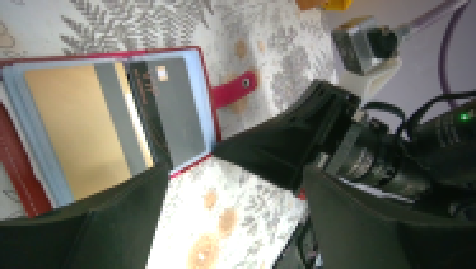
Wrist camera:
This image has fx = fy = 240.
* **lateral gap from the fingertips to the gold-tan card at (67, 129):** left by 0.097 m
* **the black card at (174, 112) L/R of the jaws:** left
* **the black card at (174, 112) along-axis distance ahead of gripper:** 0.061 m
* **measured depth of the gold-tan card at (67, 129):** 0.138 m
